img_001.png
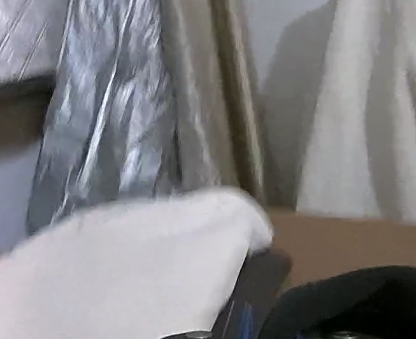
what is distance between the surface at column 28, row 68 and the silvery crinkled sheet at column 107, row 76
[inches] 8.2 inches
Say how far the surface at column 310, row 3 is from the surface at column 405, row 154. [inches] 21.5 inches
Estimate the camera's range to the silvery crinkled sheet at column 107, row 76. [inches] 47.2 inches
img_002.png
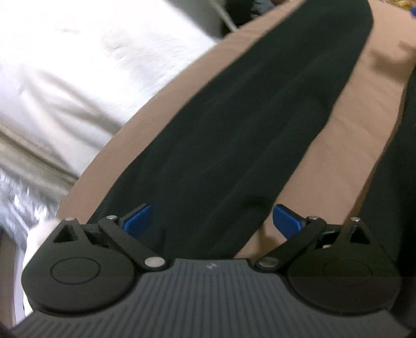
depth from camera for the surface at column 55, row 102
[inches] 21.6 inches
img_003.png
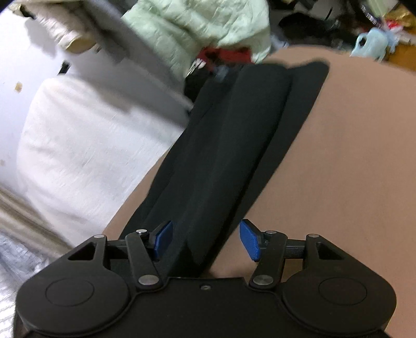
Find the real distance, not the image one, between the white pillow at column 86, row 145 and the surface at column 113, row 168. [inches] 5.3 inches
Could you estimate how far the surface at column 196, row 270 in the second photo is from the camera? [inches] 2.4 inches
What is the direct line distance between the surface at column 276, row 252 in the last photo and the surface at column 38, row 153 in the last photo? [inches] 34.3 inches
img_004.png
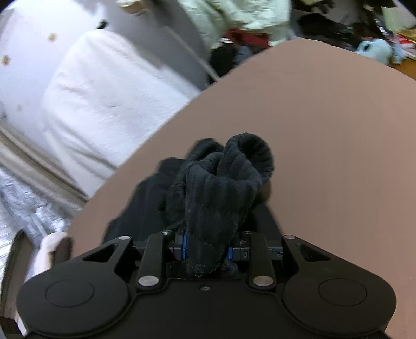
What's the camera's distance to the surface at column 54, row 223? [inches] 44.4 inches
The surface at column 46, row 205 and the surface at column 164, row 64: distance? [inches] 50.6 inches
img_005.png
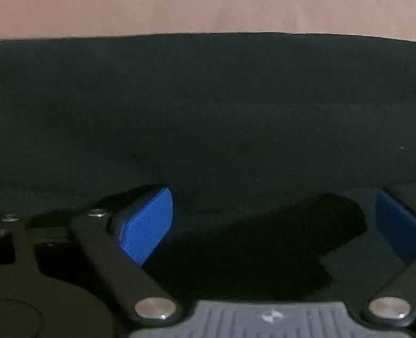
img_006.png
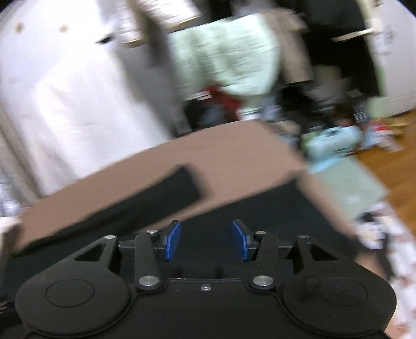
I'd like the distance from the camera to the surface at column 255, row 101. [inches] 34.4 inches
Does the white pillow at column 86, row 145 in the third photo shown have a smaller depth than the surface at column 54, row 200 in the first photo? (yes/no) Yes
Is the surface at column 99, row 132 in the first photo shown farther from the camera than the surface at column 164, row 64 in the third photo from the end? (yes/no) Yes
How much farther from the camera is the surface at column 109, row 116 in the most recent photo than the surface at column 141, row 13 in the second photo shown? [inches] 12.8 inches
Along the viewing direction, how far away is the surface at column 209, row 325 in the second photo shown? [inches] 1.5 inches
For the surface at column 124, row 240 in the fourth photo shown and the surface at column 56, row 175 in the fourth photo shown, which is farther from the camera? The surface at column 56, row 175 in the fourth photo shown
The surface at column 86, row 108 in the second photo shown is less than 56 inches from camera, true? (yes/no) Yes
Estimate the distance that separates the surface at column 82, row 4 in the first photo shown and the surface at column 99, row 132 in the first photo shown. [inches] 13.1 inches
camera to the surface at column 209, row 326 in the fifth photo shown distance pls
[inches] 2.6 inches
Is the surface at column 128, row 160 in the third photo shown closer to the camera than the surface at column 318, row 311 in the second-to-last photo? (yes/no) No
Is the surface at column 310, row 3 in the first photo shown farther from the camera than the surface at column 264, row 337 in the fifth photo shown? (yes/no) Yes
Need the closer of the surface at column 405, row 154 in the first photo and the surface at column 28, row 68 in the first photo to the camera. The surface at column 405, row 154 in the first photo
